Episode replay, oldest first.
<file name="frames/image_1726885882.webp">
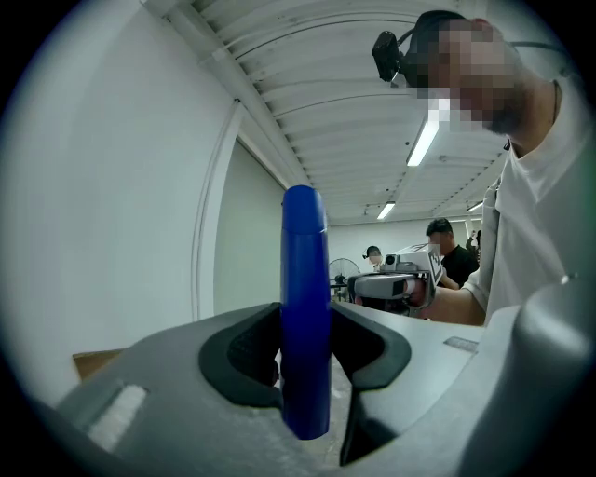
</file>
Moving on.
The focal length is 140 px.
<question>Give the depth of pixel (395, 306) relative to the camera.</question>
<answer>Its depth is about 0.18 meters.</answer>
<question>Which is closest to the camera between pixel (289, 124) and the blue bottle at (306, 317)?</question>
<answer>the blue bottle at (306, 317)</answer>
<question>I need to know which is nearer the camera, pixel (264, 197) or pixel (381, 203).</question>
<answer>Pixel (264, 197) is closer to the camera.</answer>
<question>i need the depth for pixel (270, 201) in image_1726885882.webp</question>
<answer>Approximately 1.86 meters.</answer>
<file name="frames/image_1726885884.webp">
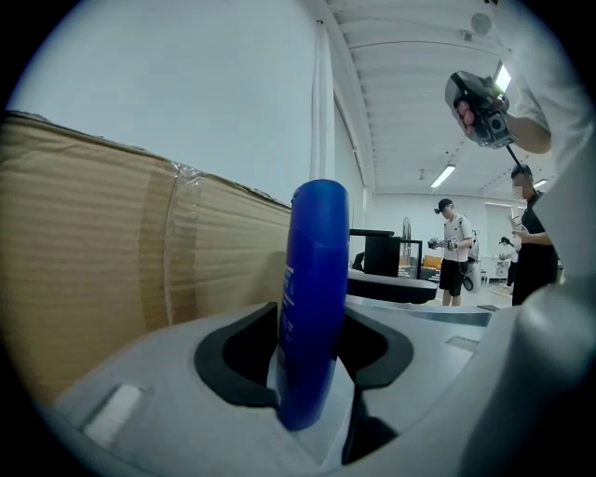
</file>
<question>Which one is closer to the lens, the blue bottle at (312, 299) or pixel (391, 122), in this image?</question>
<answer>the blue bottle at (312, 299)</answer>
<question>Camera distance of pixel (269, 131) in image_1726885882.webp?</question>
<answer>Close to 1.30 meters.</answer>
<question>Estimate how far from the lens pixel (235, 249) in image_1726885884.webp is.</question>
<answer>Estimated at 0.13 meters.</answer>
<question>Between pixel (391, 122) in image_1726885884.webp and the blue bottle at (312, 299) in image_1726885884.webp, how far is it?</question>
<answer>The distance is about 2.86 meters.</answer>
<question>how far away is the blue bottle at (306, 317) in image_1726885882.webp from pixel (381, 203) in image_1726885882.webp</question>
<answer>It comes to 4.21 meters.</answer>
